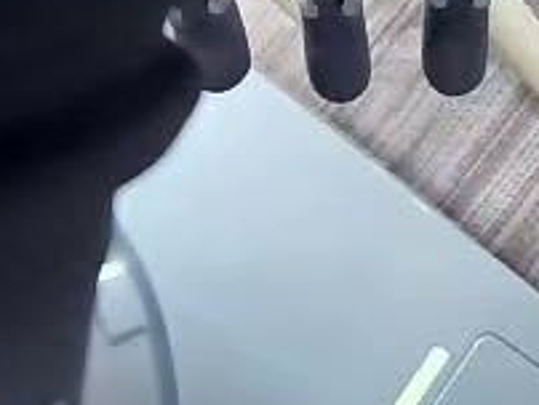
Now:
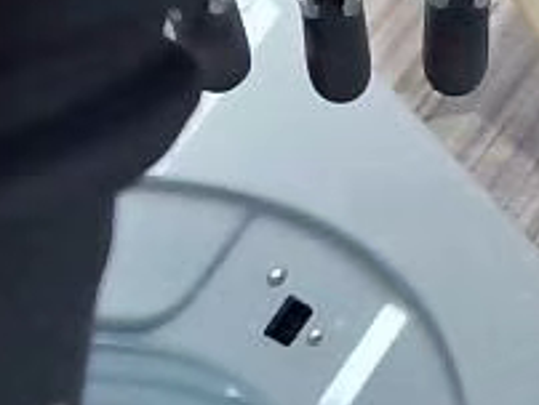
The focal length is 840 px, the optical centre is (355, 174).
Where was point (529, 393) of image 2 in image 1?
[260, 264]
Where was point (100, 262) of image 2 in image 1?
on the gripper
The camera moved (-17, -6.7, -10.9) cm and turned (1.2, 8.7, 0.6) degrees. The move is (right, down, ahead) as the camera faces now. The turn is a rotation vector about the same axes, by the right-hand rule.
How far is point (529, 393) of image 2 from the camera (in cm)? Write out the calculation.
In image 1: (260, 264)
Lens distortion: small
Corrected for the turn = (260, 264) rotated by (-1.2, -8.7, -0.6) degrees = (128, 286)
Shift in x = 128 − 529 = -401 px
Pixels from centre = 128 − 355 = -227 px
Depth = (focal length × move right − pixels from centre × move ahead) ÷ shift = (840 × (-17) − (-227) × (-10.9)) ÷ (-401) = (-14280 − 2474.3) ÷ (-401) = -16754.3 ÷ (-401) = 41.8 cm
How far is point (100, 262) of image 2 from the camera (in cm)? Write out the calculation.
In image 1: it moves with the camera, so can't triangulate
Estimated depth ≈ 7.3 cm
